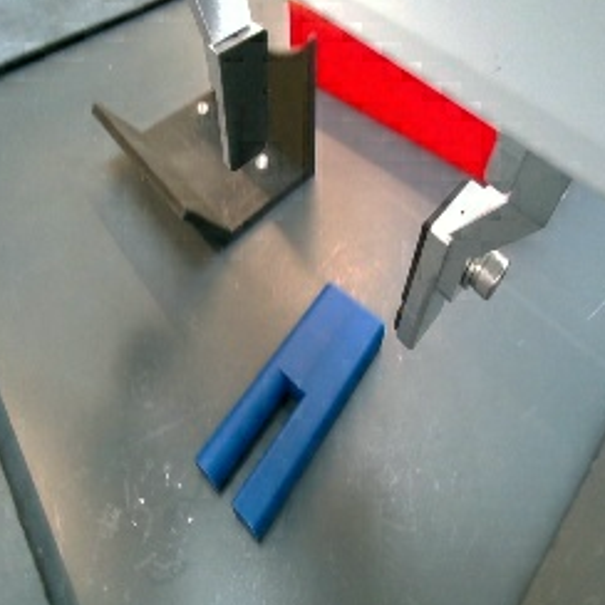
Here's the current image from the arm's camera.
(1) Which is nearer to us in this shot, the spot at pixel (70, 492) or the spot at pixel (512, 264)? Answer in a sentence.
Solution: Comparing how far the spot at pixel (70, 492) and the spot at pixel (512, 264) are from the camera, the nearer is the spot at pixel (70, 492).
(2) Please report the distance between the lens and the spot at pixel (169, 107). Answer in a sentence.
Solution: The distance between the lens and the spot at pixel (169, 107) is 33.3 cm.
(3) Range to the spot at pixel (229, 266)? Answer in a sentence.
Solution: Measured from the camera, the spot at pixel (229, 266) is 24.4 cm away.
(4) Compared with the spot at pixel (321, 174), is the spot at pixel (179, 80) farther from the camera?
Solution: Yes
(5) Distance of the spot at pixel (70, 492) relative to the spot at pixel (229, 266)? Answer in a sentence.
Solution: Between the spot at pixel (229, 266) and the spot at pixel (70, 492), the distance is 12.4 cm.
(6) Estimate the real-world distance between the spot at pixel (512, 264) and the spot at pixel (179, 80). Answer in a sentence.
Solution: The 3D distance between the spot at pixel (512, 264) and the spot at pixel (179, 80) comes to 30.1 cm.
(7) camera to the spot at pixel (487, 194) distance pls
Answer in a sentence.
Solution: The photo places the spot at pixel (487, 194) at a depth of 10.1 cm.
